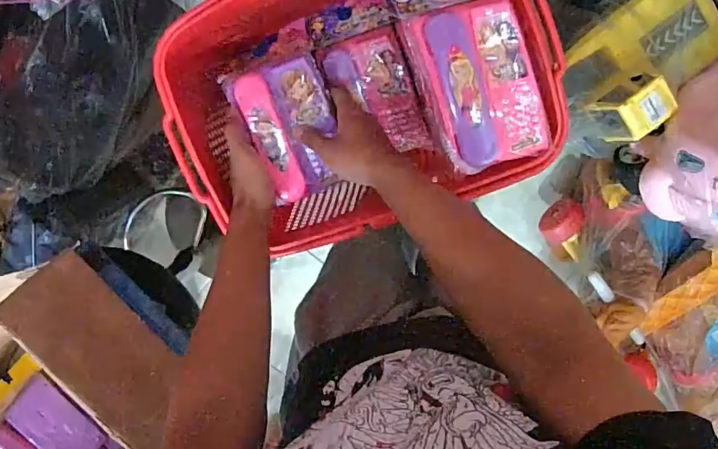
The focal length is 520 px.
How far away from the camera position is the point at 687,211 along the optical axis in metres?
0.837

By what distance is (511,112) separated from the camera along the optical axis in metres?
0.484

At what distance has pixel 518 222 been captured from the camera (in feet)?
4.400

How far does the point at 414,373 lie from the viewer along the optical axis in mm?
370

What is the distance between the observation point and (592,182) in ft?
3.781

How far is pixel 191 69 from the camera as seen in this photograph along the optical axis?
51.7cm

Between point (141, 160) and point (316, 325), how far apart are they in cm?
70.5

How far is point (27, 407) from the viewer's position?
67.3cm

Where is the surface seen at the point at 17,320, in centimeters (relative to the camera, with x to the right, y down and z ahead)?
(-37.2, 10.0, 46.6)

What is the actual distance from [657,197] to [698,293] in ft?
0.958

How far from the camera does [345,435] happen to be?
1.004 feet

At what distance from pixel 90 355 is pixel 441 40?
486 mm

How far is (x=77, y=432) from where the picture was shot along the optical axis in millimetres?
735

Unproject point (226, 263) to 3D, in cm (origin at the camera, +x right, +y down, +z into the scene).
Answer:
(-13.2, 3.9, 50.2)

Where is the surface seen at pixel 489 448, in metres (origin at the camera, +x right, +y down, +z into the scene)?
(0.080, 0.132, 0.279)
